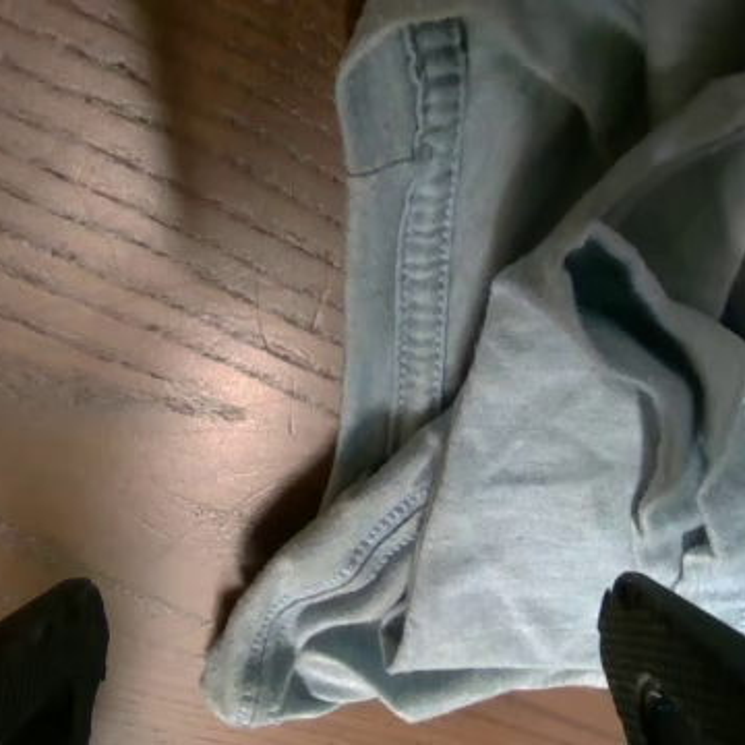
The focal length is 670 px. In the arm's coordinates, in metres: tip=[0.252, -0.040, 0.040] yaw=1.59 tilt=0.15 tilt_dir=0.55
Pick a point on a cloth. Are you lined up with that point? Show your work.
Cloth: pixel (677, 299)
Where the gripper would land: (331, 389)
Gap right in the picture ≈ 0.054 m
Gap up in the picture ≈ 0.032 m
Picture right, in the arm's axes = (cos(yaw), sin(yaw)) = (cos(1.59), sin(1.59)) = (-0.019, 1.000)
Picture up, in the arm's axes = (-sin(yaw), cos(yaw)) = (-1.000, -0.019)
Move = gap right × picture right + gap up × picture up = 0.054 × (-0.019, 1.000) + 0.032 × (-1.000, -0.019) = (-0.033, 0.053) m
New position = tip + move = (0.252, -0.040) + (-0.033, 0.053) = (0.219, 0.013) m
Distance to move = √((-0.033)² + 0.053²) = 0.062 m
Lined up (within 0.02 m)? 0.062 ≥ 0.02, so no
